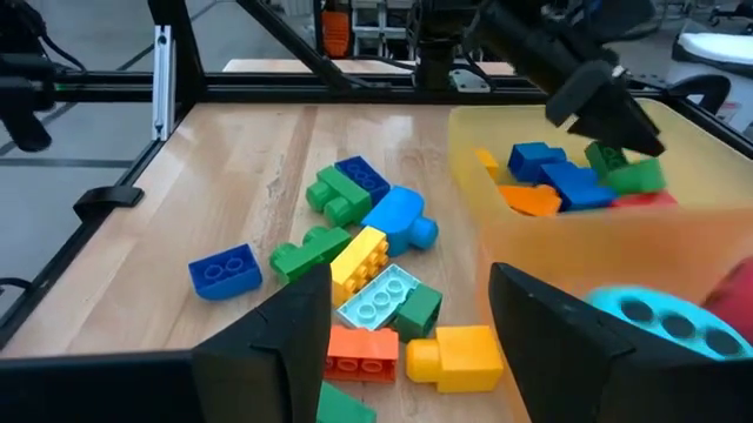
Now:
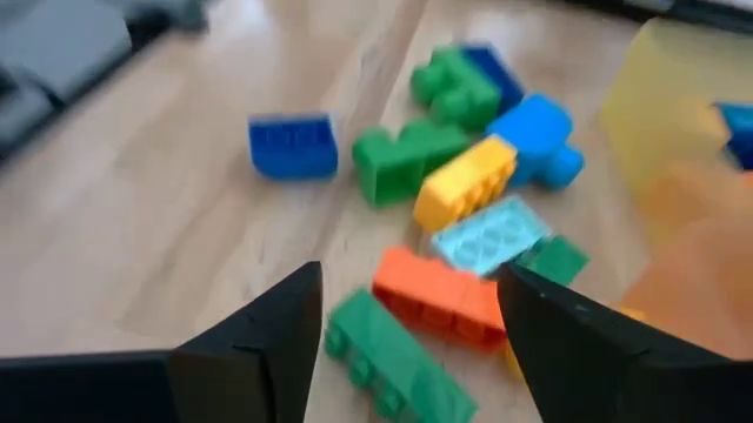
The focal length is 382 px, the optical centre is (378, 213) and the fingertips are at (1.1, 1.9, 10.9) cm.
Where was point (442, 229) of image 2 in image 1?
[345, 302]
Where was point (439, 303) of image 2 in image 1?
[347, 354]
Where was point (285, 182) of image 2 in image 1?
[225, 301]
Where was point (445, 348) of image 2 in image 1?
[362, 385]
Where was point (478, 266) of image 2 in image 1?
[376, 320]
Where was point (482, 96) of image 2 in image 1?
[358, 198]
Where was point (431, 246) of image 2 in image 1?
[336, 316]
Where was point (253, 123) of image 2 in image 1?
[192, 264]
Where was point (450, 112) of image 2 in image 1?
[337, 215]
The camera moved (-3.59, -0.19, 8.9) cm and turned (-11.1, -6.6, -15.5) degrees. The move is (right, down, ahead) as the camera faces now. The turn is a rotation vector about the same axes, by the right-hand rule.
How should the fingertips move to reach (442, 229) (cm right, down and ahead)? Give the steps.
In image 1: (345, 302)
Lens distortion: small
Corrected for the turn = (345, 302) rotated by (11.1, 6.6, 15.5) degrees = (377, 221)
Shift in x = 377 - 442 = -65 px
Pixels from centre = 377 - 378 = -1 px
Depth = (focal length · move right - pixels from centre · move ahead) / shift = (382 · (-3.59) - (-1) · 8.9) / (-65) = (-1371.38 - (-8.9)) / (-65) = -1362.48 / (-65) = 21.0 cm
Right of the camera = (x - centre x) · depth / focal length = (442 - 378) · 21.0 / 382 = 3.5 cm
Down from the camera = (y - centre y) · depth / focal length = (229 - 213) · 21.0 / 382 = 0.9 cm
Offset = (right, down, depth) - fingertips = (3.5, 0.9, 21.0) - (1.1, 1.9, 10.9) = (2.4, -1.0, 10.1) cm
Would the fingertips close on that exact spot? no
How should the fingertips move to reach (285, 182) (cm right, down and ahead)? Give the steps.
In image 1: (225, 301)
Lens distortion: small, but the parallax is too slight for a reliable depth
Depth ≈ 22.5 cm
Right of the camera = (x - centre x) · depth / focal length = (285 - 378) · 22.5 / 382 = -5.5 cm
Down from the camera = (y - centre y) · depth / focal length = (182 - 213) · 22.5 / 382 = -1.8 cm
Offset = (right, down, depth) - fingertips = (-5.5, -1.8, 22.5) - (1.1, 1.9, 10.9) = (-6.6, -3.7, 11.6) cm
Would the fingertips close on that exact spot? no
